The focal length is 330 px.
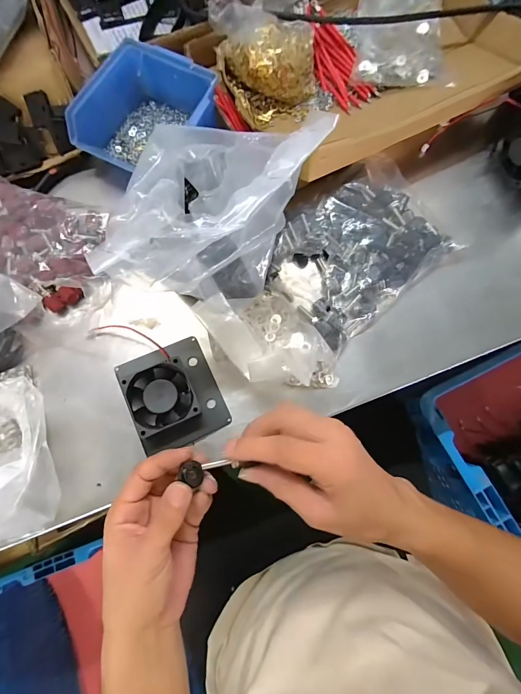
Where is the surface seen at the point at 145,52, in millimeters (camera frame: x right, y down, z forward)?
(-129, -330, 356)

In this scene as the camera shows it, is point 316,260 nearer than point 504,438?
Yes

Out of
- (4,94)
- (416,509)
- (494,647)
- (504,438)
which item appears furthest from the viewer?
(504,438)

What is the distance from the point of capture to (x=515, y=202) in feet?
1.347

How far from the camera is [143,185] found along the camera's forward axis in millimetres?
245

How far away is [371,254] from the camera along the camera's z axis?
35.5 cm

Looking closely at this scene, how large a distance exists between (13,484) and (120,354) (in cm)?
14.4

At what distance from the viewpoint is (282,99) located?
0.395 meters

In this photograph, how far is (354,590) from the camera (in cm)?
37.7

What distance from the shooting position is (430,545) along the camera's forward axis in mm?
262

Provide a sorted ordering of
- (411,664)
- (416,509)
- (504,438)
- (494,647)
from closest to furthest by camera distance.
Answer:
(416,509) → (411,664) → (494,647) → (504,438)

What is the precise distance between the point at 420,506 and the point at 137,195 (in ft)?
1.046

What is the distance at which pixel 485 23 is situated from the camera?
0.418 meters

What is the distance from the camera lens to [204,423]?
334mm

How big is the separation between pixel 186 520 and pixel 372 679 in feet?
0.702

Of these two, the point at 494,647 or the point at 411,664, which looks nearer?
the point at 411,664

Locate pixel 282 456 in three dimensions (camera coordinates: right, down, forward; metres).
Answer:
(0.014, 0.074, 0.228)

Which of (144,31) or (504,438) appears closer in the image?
(144,31)

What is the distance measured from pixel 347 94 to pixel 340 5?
5.28 inches

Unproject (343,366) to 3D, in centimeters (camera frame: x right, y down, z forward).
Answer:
(8.5, 1.9, 35.0)

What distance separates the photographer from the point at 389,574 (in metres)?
0.398

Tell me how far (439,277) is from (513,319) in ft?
0.278

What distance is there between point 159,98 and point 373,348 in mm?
403
